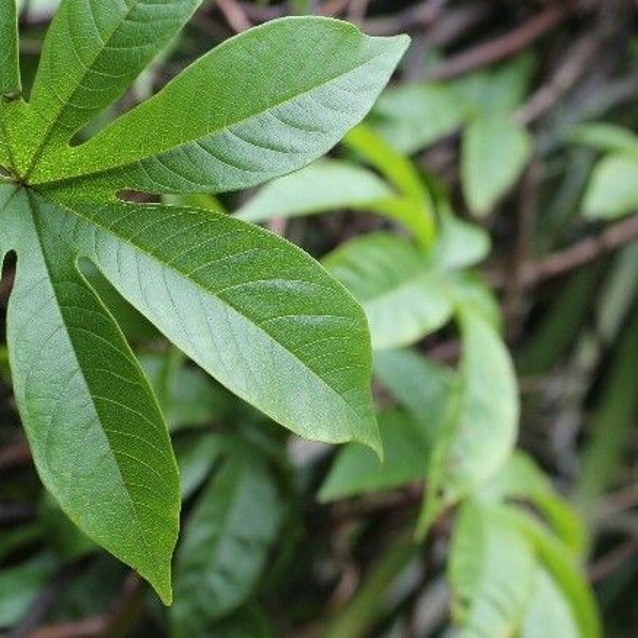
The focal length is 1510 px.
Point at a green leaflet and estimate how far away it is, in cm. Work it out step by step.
Pixel: (91, 409)
Endpoints: (27, 205), (164, 599)
Size in pixels = sqrt((164 - 27)**2 + (599 - 205)**2) = 417 px
Actual size ~ 9.4 cm
Depth = focal length * actual size / size in pixels = 1510 * 9.4 / 417 = 34.0 cm
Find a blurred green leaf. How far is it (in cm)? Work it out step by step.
Pixel: (473, 419)
Endpoints: (425, 529), (494, 330)
Size in pixels = sqrt((494 - 425)**2 + (529 - 330)**2) = 211 px
Actual size ~ 6.7 cm
Depth = focal length * actual size / size in pixels = 1510 * 6.7 / 211 = 47.9 cm
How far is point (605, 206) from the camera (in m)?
0.579
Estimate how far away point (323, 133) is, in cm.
34.3
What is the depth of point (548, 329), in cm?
65.7
